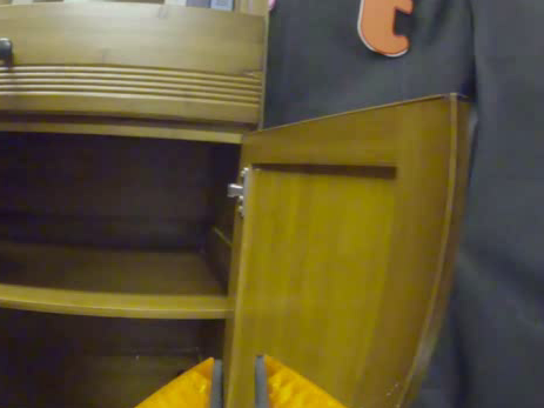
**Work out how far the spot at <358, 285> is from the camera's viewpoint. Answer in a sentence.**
From the look of it, the spot at <358, 285> is 18.6 cm from the camera.

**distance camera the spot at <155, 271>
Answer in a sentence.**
The spot at <155, 271> lies at roughly 49.7 cm from the camera.

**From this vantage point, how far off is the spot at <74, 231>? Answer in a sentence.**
The picture puts the spot at <74, 231> at a depth of 59.3 cm.

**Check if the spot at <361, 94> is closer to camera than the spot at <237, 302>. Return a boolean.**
False

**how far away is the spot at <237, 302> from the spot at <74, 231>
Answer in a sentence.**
A straight line from the spot at <74, 231> to the spot at <237, 302> would be 39.1 cm long.

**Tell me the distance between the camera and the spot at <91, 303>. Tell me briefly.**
The spot at <91, 303> is at a depth of 35.3 cm.

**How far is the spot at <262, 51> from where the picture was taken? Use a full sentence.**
The camera's distance to the spot at <262, 51> comes out to 36.6 cm.

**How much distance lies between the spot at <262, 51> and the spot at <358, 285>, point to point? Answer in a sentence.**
The segment joining the spot at <262, 51> and the spot at <358, 285> has a length of 29.6 cm.

